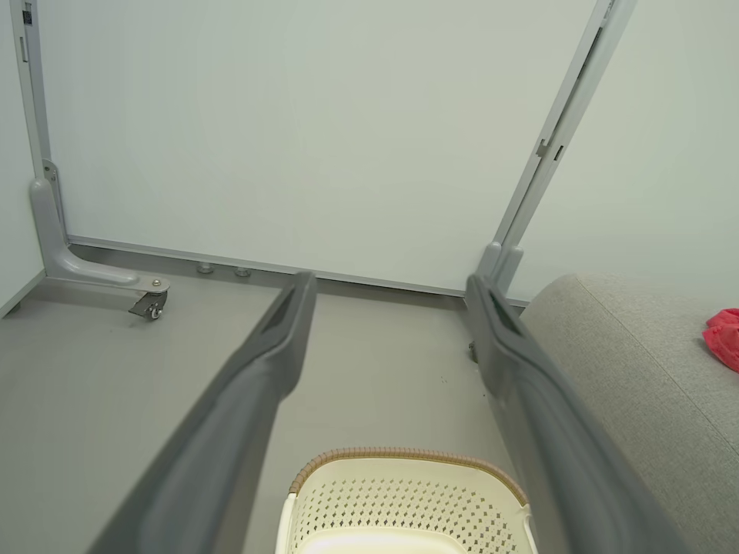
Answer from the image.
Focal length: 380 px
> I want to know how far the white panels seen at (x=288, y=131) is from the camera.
0.731 metres.
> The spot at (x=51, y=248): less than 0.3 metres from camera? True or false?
False.
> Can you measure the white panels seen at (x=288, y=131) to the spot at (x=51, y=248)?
0.469 metres.
